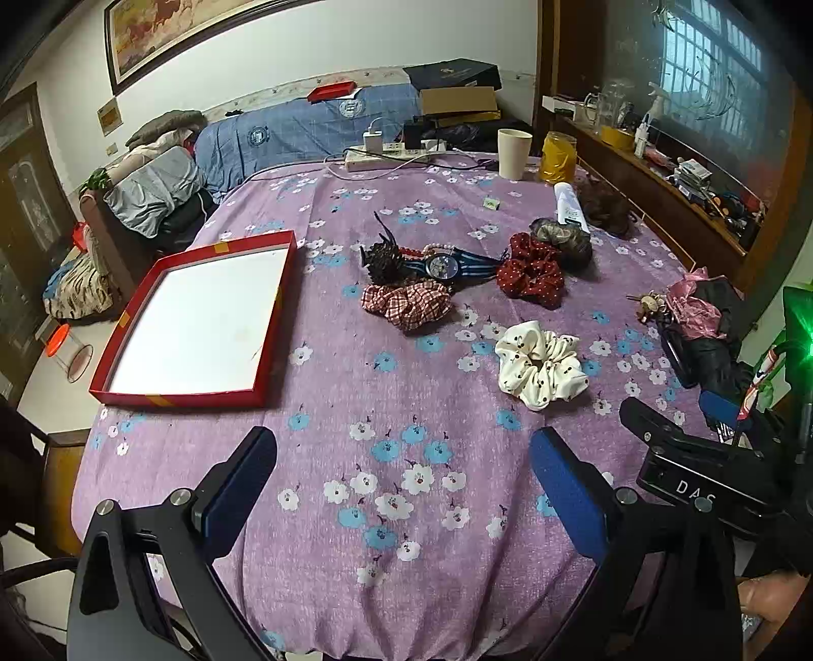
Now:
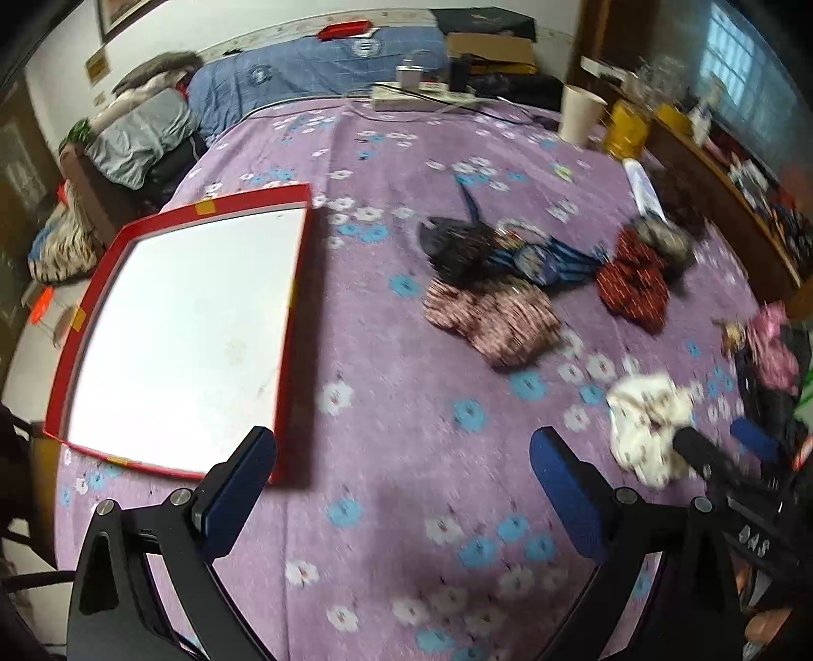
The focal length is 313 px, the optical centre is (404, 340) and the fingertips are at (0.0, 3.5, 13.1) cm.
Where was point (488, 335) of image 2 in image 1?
[393, 308]
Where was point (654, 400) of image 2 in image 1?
[524, 339]
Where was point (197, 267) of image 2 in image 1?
[216, 287]
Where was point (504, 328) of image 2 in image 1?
[404, 305]
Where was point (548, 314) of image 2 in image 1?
[438, 294]
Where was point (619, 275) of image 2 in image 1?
[514, 267]
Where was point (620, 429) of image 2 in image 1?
[501, 366]
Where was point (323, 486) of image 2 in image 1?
[287, 406]
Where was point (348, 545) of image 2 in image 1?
[299, 443]
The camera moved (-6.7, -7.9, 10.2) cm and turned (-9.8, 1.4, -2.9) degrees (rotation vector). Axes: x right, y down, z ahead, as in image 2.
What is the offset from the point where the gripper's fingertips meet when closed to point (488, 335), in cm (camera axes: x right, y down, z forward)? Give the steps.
In image 1: (393, 308)
Lens distortion: small
With the camera's turn undone = (393, 308) rotated by (9.8, -1.4, 2.9) degrees = (388, 252)
Disparity in x = 388 - 488 = -100 px
Pixels from centre = 388 - 404 = -16 px
Depth = (focal length * move right - pixels from centre * move ahead) / disparity = (313 * (-6.7) - (-16) * 10.2) / (-100) = (-2097.1 - (-163.2)) / (-100) = -1933.9 / (-100) = 19.3 cm
Right of the camera = (x - centre x) * depth / focal length = (488 - 404) * 19.3 / 313 = 5.2 cm
Down from the camera = (y - centre y) * depth / focal length = (335 - 340) * 19.3 / 313 = -0.3 cm
Offset = (right, down, depth) - fingertips = (5.2, -0.3, 19.3) - (0.0, 3.5, 13.1) = (5.2, -3.8, 6.2) cm
Between the fingers? no
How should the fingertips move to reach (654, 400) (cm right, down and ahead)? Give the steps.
In image 1: (524, 339)
Lens distortion: too large to triangulate
Depth: about 15.7 cm
Right of the camera: about 16.7 cm
Down from the camera: about 4.0 cm
Offset = (right, down, depth) - fingertips = (16.7, 4.0, 15.7) - (0.0, 3.5, 13.1) = (16.7, 0.5, 2.6) cm
Between the fingers? no
